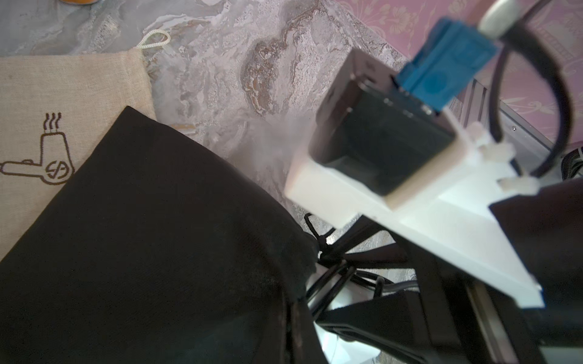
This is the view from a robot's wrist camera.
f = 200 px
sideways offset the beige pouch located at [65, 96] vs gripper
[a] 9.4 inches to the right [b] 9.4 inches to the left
b
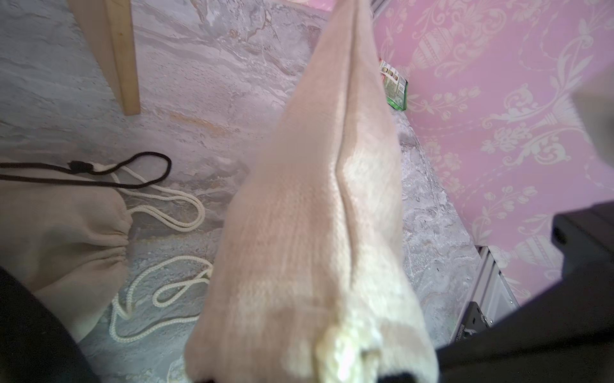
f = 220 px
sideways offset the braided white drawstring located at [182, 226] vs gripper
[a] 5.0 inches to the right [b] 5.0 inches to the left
b
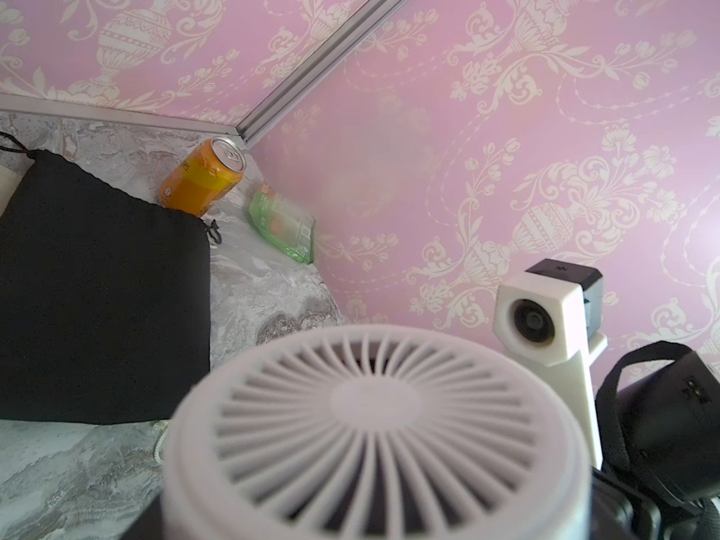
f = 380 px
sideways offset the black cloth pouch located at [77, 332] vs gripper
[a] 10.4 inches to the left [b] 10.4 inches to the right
a
